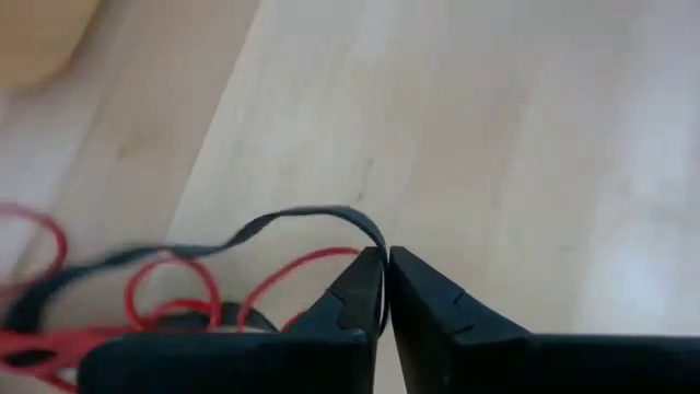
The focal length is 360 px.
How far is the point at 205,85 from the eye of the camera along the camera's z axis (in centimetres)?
16.1

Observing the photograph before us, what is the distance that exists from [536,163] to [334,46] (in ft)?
0.374

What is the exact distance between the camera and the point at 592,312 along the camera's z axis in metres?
0.166

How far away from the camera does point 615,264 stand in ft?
0.558

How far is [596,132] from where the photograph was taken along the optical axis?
17.9 cm

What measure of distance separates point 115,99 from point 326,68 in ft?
0.312

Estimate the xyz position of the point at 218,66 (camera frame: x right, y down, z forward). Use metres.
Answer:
(-0.062, -0.062, 0.162)

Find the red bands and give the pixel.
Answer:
(165,289)

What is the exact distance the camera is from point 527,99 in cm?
17.7

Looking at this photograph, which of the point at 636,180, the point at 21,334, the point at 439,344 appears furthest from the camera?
the point at 636,180

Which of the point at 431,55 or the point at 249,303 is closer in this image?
the point at 249,303

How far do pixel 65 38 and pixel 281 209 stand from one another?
11.2 centimetres

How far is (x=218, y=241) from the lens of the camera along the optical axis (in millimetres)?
152

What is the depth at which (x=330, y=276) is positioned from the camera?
155 mm

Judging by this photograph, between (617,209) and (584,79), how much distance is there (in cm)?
6.9

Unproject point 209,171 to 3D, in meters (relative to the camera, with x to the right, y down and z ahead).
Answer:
(-0.063, -0.013, 0.156)

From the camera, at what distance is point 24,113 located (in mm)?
150

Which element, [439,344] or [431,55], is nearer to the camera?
[439,344]
